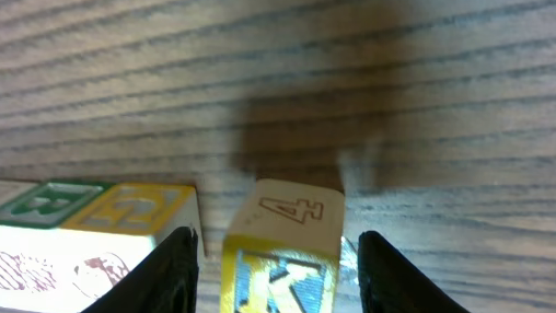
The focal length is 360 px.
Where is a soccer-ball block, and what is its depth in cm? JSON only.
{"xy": [280, 267], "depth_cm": 8.8}
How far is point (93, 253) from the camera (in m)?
0.10
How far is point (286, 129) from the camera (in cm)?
10.9
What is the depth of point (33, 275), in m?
0.11
